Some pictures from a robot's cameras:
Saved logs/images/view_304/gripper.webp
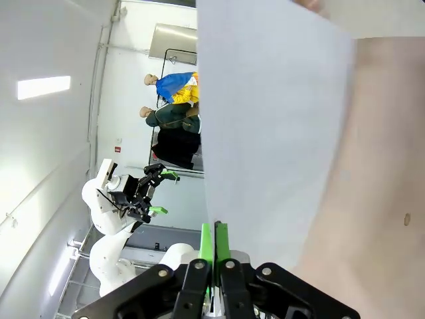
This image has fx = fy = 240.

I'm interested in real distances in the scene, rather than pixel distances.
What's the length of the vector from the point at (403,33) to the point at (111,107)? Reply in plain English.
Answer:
About 14.1 ft apart.
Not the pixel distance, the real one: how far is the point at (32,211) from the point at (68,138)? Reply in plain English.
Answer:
Somewhere around 4.1 ft.
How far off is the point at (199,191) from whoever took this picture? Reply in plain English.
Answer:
Around 15.1 ft.
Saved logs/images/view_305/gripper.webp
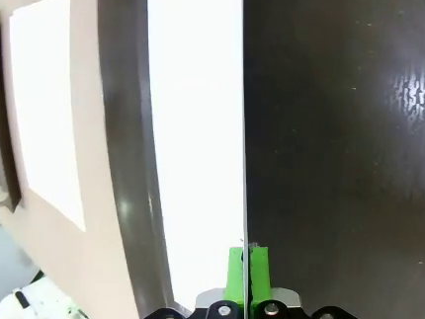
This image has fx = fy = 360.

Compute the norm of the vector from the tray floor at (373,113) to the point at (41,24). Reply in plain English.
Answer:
~1.4 ft
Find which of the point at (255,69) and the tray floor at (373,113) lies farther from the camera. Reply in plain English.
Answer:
the point at (255,69)
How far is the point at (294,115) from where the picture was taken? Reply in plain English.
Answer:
0.6 ft.
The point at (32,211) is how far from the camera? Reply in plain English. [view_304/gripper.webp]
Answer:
The point at (32,211) sits about 6.7 ft away.
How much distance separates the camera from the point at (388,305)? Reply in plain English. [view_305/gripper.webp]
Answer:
Roughly 0.6 ft from the viewpoint.
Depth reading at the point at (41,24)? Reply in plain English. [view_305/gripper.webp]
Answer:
Somewhere near 1.3 ft.
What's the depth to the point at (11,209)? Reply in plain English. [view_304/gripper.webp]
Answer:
About 5.5 ft.
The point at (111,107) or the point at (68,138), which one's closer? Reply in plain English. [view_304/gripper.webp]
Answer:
The point at (68,138) is closer.
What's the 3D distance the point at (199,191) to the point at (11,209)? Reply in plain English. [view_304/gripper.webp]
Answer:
About 11.0 ft.
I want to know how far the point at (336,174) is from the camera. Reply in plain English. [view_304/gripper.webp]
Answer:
Roughly 1.3 ft.
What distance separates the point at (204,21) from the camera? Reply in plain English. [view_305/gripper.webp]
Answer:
Roughly 0.7 ft.
